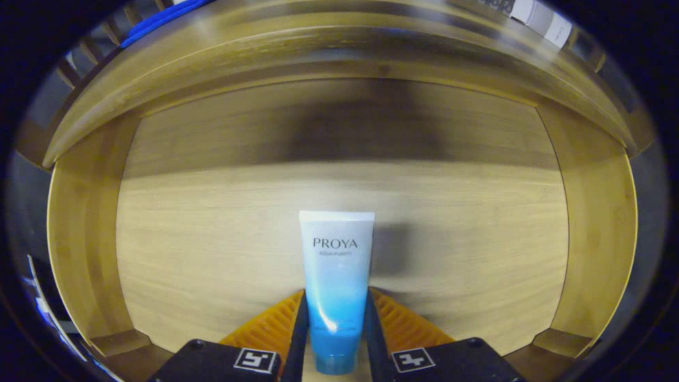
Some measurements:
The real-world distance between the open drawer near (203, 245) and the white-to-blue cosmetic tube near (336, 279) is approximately 10.6 centimeters.
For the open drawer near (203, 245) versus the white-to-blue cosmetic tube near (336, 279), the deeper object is the open drawer.
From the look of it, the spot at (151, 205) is 14.7 centimeters from the camera.
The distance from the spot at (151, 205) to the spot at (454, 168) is 25.8 centimeters.
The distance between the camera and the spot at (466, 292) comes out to 12.7 centimeters.
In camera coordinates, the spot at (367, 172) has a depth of 14.6 centimeters.
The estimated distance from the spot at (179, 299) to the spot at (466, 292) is 23.4 centimeters.
